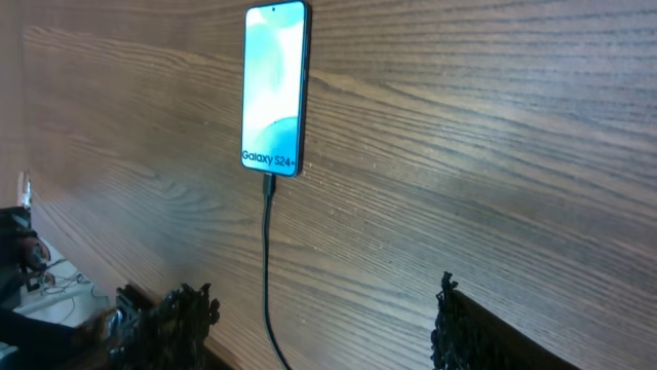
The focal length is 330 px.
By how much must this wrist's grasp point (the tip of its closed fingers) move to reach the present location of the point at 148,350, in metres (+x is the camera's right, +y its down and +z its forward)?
(-0.034, -0.002, -0.031)

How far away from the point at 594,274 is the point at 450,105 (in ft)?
0.473

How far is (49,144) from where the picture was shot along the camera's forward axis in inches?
24.89

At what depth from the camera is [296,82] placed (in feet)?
0.992

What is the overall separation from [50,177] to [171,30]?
1.534 feet

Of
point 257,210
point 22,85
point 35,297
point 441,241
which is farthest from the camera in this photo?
point 35,297

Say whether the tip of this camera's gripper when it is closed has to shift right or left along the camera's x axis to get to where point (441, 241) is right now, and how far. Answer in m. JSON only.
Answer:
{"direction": "right", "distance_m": 0.091}

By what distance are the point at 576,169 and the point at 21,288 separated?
331.2 cm

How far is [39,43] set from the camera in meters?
0.603

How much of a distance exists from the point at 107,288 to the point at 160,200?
0.828 ft

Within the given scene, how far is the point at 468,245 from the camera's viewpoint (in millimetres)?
248

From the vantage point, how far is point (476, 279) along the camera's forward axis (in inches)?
9.77

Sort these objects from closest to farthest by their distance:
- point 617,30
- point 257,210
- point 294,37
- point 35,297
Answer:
point 617,30 < point 294,37 < point 257,210 < point 35,297

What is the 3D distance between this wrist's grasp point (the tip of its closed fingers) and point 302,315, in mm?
270

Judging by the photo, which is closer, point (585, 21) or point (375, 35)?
point (585, 21)

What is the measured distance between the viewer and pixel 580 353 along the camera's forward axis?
0.219 meters

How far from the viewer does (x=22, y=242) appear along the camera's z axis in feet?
7.777

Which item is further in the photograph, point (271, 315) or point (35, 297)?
point (35, 297)

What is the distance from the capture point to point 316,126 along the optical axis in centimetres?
30.7

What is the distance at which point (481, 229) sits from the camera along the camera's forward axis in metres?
0.242

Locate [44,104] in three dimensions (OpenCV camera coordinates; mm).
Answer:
(-532, -149, 624)

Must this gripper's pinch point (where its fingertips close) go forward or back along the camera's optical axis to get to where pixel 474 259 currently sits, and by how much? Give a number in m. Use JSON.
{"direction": "forward", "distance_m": 0.153}

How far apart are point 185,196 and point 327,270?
0.219 meters

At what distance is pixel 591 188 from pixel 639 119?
0.045 m

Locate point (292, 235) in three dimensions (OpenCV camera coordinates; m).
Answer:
(-0.034, 0.053, 0.339)

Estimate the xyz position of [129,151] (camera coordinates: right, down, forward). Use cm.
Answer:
(-28.5, -4.6, 48.3)

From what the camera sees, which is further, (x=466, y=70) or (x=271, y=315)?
(x=271, y=315)
